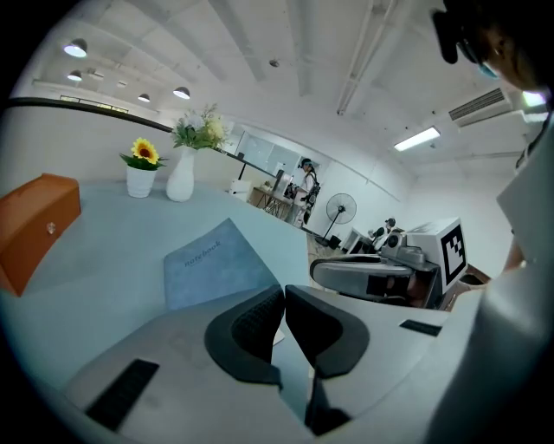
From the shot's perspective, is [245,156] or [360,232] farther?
[245,156]

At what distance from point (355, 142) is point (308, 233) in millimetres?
2886

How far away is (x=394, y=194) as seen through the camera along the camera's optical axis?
9.981ft

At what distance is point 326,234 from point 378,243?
1.335 m

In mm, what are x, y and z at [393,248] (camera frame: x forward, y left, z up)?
(144, -156, -38)

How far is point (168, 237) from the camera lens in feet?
0.826

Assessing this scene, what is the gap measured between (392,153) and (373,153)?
25.93 inches

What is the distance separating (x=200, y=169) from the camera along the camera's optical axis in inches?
30.64

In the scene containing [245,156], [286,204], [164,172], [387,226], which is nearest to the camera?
[164,172]

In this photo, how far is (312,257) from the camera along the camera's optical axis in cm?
236.5

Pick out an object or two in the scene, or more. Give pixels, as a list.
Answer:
- cover [216,269]

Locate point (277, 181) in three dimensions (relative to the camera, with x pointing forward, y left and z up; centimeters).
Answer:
(351.5, 5.3, 108.5)

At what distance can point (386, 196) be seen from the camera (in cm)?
312.8

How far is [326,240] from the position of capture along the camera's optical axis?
352.5 centimetres

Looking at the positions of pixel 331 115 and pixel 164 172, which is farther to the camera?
pixel 331 115

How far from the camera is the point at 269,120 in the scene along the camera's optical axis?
3.193m

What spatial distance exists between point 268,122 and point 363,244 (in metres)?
4.137

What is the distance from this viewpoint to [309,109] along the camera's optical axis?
2.966 meters
